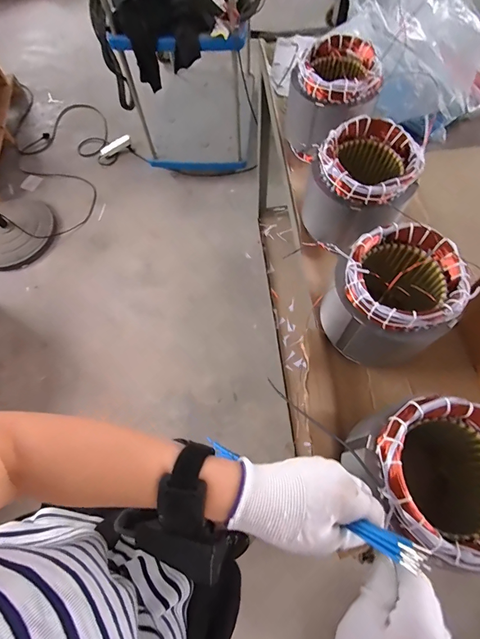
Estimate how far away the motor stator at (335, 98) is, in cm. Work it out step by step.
Edges: (313, 44), (313, 158)
True span ≈ 20.9 cm
Span in the image = 158 - 44 = 114 px
Focal length ≈ 340 px
Depth = focal length · true span / span in the image = 340 · 20.9 / 114 = 62.3 cm
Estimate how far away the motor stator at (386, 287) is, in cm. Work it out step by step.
Edges: (323, 297), (472, 297)
True span ≈ 19.8 cm
Span in the image = 472 - 323 = 149 px
Depth = focal length · true span / span in the image = 340 · 19.8 / 149 = 45.2 cm
